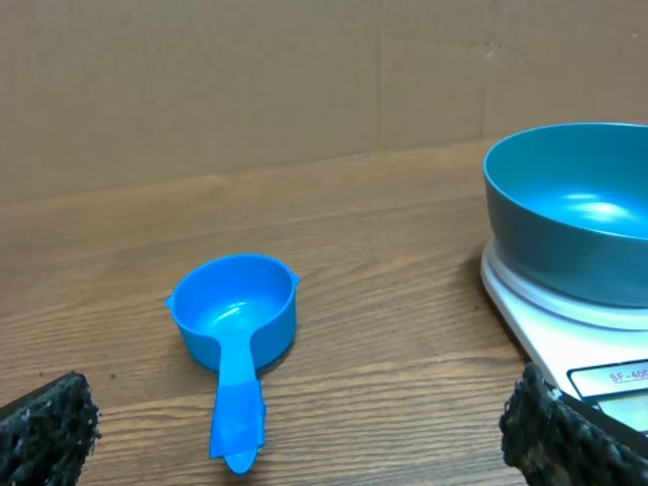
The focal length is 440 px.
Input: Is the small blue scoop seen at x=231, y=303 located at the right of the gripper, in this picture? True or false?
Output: False.
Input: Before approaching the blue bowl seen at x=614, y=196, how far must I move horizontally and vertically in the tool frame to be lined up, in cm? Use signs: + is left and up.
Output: [-24.3, -4.6]
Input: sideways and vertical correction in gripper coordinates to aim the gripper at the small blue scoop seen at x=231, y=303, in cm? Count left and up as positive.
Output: [6.2, -12.3]
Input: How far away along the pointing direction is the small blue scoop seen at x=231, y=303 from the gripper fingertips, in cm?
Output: 22.2
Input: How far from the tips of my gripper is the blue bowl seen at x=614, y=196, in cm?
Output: 35.7
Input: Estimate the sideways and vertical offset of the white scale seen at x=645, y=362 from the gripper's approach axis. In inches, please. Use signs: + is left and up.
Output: [-7.8, -4.0]
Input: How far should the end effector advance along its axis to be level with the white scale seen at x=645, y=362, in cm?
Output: 12.7
